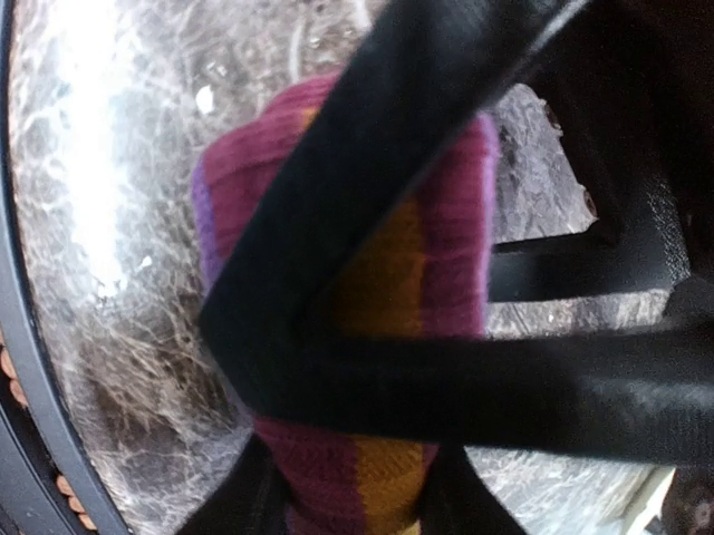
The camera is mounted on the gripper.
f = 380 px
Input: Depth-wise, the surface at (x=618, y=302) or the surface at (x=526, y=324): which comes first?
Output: the surface at (x=526, y=324)
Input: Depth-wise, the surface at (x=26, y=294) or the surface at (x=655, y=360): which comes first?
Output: the surface at (x=655, y=360)
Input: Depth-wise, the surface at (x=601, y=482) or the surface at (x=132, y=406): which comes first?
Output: the surface at (x=132, y=406)
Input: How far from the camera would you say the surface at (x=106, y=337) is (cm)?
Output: 7.0 cm
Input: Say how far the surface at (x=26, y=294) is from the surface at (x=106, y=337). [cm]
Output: 2.1 cm
